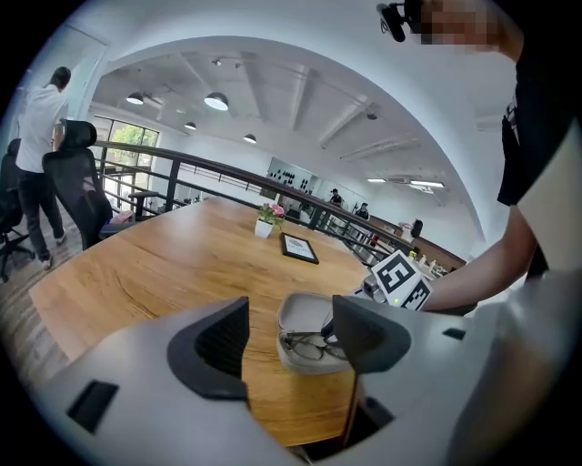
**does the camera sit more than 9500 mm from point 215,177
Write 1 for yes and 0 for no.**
0

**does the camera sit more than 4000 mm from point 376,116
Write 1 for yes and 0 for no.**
0

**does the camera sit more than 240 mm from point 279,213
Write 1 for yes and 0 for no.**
1

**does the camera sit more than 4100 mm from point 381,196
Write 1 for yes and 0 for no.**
1

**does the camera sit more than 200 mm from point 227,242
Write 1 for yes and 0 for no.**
1

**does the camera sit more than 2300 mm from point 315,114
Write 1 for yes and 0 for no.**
1

